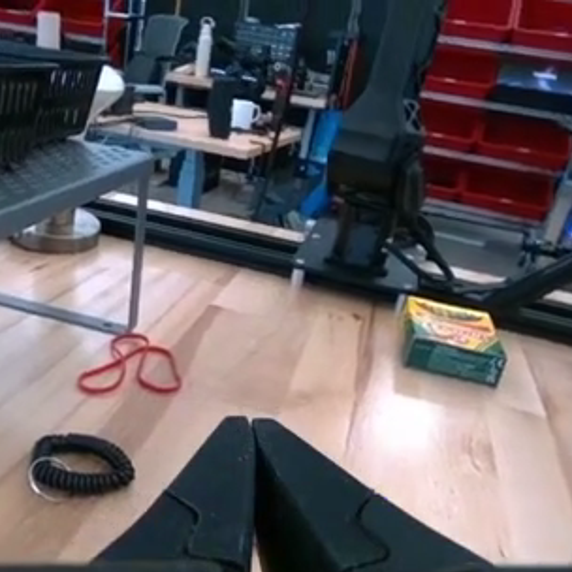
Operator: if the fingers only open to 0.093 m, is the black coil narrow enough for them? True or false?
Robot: true
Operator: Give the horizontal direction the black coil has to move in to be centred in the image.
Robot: right
